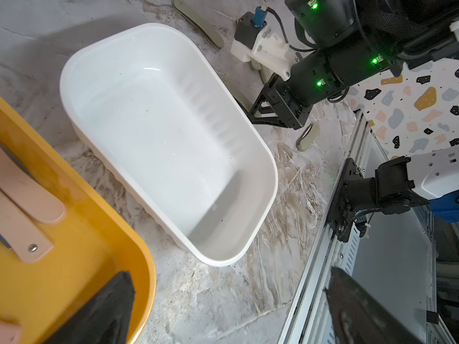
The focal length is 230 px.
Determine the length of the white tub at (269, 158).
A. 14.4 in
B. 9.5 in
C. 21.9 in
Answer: B
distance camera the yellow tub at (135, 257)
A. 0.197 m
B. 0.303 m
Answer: A
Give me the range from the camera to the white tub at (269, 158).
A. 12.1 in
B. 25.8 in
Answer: A
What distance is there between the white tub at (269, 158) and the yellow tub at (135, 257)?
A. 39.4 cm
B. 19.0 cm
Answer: B
